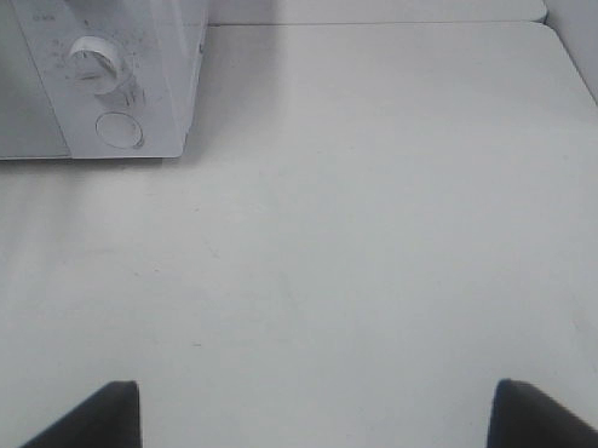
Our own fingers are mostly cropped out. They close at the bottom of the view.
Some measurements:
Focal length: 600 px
### Check whether the knob at column 95, row 59 sits less than 30 cm away from the jaw tips. Return a boolean.
false

### My fingers need to get to the microwave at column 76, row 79. Left or right, up or down, forward or back, by how much each?
16.3 cm to the left, then 4.3 cm up, then 35.5 cm forward

### What horizontal-and-vertical displacement aligns the gripper with the small round button at column 119, row 130?
15.1 cm to the left, then 0.1 cm up

### If I'm looking through this camera, how far away is the small round button at column 119, row 130?
roughly 48.9 cm

